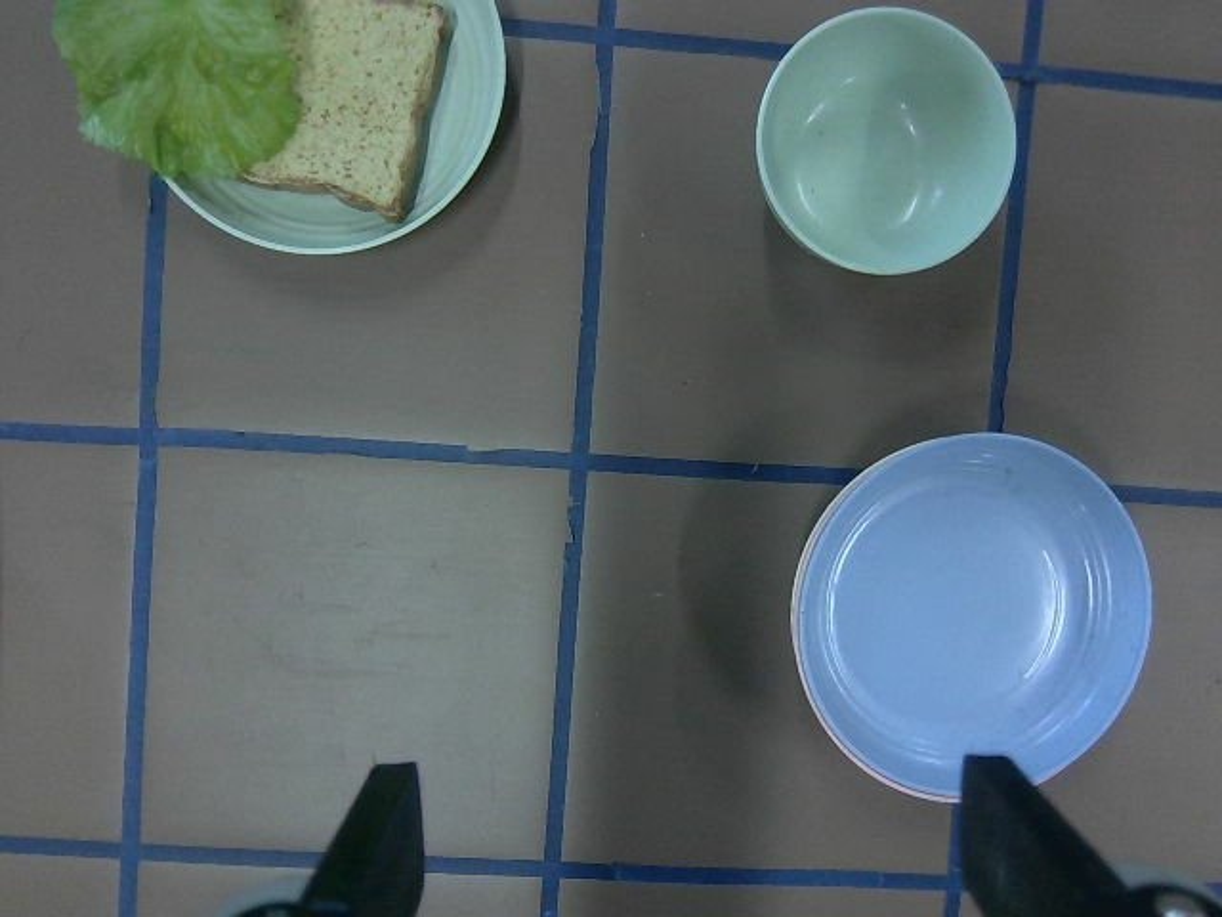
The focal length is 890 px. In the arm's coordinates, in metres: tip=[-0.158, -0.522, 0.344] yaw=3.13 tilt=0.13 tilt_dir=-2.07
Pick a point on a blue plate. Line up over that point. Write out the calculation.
Blue plate: pixel (974, 583)
Going straight down, the gripper lands at: (607, 560)
Offset right in the picture ≈ 0.213 m
Offset up in the picture ≈ -0.019 m
Picture right, in the arm's axes = (cos(yaw), sin(yaw)) = (cos(3.13), sin(3.13)) = (-1.000, 0.012)
Picture up, in the arm's axes = (-sin(yaw), cos(yaw)) = (-0.012, -1.000)
Move = offset right * picture right + offset up * picture up = 0.213 * (-1.000, 0.012) + (-0.019) * (-0.012, -1.000) = (-0.213, 0.022) m
New position = tip + move = (-0.158, -0.522) + (-0.213, 0.022) = (-0.371, -0.500) m
Distance to move = sqrt((-0.213)^2 + 0.022^2) = 0.214 m
Lined up before the move (within 0.02 m)? 0.214 >= 0.02, so no
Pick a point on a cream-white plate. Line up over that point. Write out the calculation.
Cream-white plate: pixel (287, 220)
Going straight down, the gripper lands at: (607, 560)
Offset right in the picture ≈ -0.172 m
Offset up in the picture ≈ 0.193 m
Picture right, in the arm's axes = (cos(yaw), sin(yaw)) = (cos(3.13), sin(3.13)) = (-1.000, 0.012)
Picture up, in the arm's axes = (-sin(yaw), cos(yaw)) = (-0.012, -1.000)
Move = offset right * picture right + offset up * picture up = -0.172 * (-1.000, 0.012) + 0.193 * (-0.012, -1.000) = (0.170, -0.195) m
New position = tip + move = (-0.158, -0.522) + (0.170, -0.195) = (0.012, -0.717) m
Distance to move = sqrt(0.170^2 + (-0.195)^2) = 0.259 m
Lined up before the move (within 0.02 m)? 0.259 >= 0.02, so no
